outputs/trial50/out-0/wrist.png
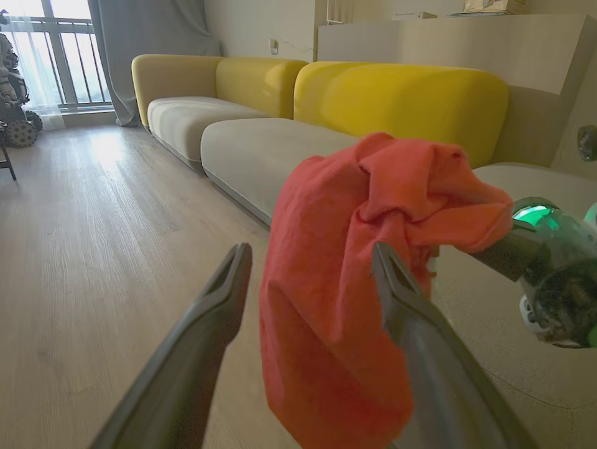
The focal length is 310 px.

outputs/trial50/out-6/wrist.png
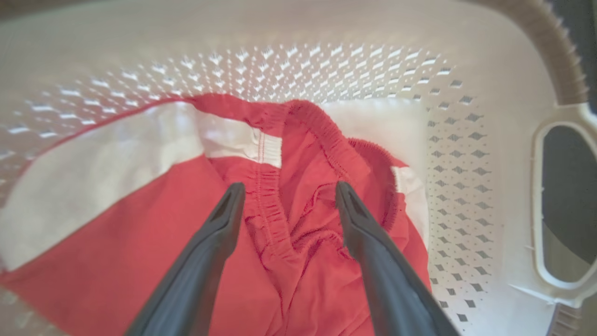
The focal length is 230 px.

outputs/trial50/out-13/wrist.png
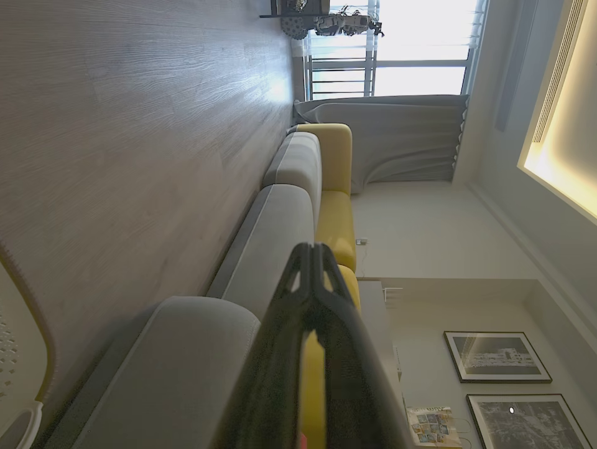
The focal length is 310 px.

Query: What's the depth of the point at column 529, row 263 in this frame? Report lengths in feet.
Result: 9.0
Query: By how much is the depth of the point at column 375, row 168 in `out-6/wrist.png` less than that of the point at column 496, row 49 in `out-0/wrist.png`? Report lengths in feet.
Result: 3.2
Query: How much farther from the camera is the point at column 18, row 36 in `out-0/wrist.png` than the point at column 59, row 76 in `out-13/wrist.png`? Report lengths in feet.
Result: 7.4
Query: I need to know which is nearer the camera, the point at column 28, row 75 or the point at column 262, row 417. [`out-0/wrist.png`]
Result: point at column 262, row 417
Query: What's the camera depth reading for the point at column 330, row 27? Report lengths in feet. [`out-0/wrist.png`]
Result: 6.4
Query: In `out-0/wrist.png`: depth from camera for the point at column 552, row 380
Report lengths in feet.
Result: 1.1
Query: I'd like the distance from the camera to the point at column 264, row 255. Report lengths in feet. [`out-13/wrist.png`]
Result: 4.1
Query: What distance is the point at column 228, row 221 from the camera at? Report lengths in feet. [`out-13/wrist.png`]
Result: 4.8
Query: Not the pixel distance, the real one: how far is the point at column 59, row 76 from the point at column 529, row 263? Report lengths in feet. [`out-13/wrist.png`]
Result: 11.4
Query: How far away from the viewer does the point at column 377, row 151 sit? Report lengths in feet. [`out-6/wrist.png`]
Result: 0.6
